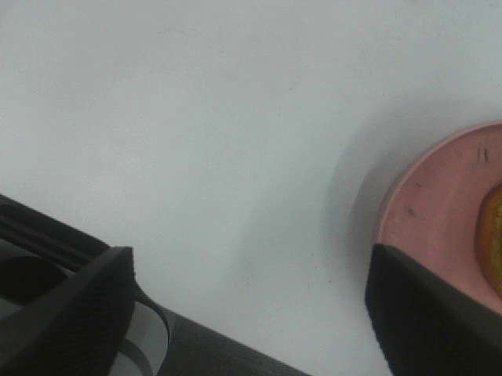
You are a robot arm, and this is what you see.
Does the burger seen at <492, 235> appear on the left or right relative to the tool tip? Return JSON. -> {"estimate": "right"}
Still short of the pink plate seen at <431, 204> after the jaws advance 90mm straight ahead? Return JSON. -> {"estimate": true}
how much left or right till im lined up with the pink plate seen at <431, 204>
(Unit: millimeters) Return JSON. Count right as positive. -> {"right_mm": 135}
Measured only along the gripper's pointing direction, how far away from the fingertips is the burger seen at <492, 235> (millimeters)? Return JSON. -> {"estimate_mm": 143}
